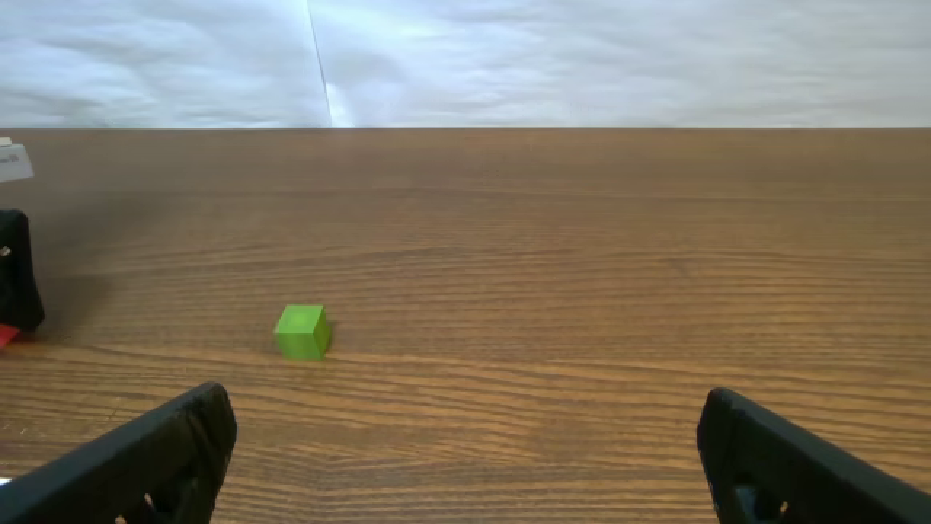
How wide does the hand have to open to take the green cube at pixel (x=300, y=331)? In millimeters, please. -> 36 millimeters
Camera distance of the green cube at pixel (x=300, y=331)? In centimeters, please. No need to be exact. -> 32 centimeters
